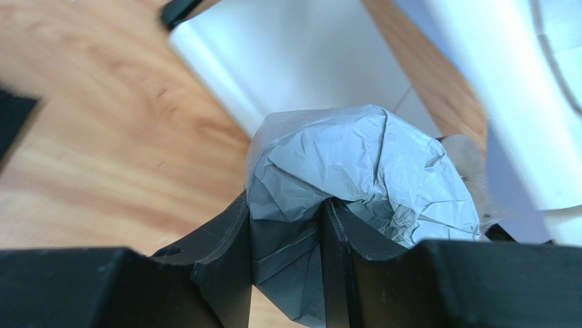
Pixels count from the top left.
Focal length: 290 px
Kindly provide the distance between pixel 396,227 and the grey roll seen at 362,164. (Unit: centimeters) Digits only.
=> 3.3
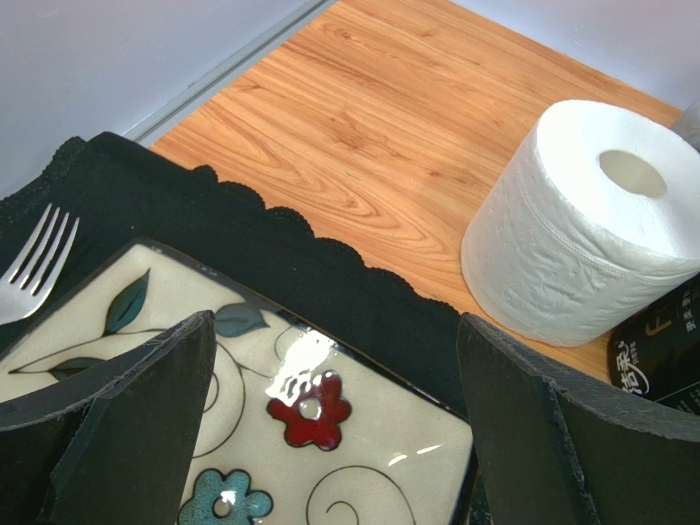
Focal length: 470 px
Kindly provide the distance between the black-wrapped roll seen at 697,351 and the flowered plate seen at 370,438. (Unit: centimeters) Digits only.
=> 17.0
